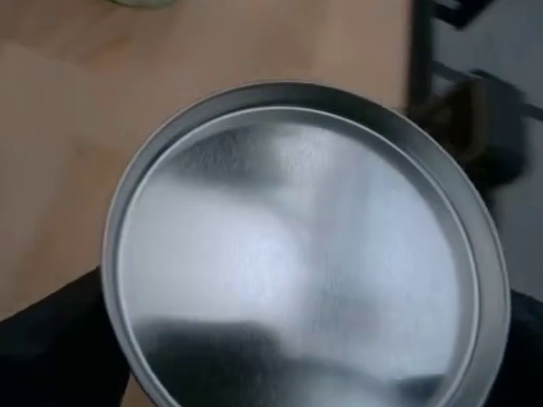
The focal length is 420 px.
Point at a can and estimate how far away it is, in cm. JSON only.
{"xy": [305, 252], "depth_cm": 8.0}
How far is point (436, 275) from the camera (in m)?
0.081
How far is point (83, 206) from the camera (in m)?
0.169
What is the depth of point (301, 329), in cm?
7.5
